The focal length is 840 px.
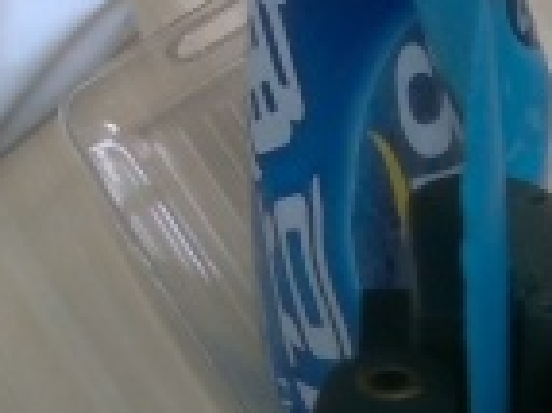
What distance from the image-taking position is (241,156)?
318 millimetres

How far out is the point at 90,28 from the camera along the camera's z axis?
29.5cm

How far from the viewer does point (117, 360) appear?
32.1 cm

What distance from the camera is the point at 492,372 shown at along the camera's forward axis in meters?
0.078

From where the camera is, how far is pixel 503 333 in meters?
0.079

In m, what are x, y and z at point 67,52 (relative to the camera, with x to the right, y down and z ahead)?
(-0.070, -0.053, 0.298)

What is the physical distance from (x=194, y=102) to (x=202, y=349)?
0.092m

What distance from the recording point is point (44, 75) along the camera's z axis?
29.9 cm

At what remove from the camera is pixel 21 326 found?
0.323 m

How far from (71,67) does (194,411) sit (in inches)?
5.18

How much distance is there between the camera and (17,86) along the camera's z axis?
0.297 metres

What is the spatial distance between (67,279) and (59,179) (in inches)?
1.46

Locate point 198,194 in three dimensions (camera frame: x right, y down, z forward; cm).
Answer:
(-2.7, -0.4, 32.0)

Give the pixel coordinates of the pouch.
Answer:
(391, 71)

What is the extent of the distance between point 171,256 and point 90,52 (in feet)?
0.259
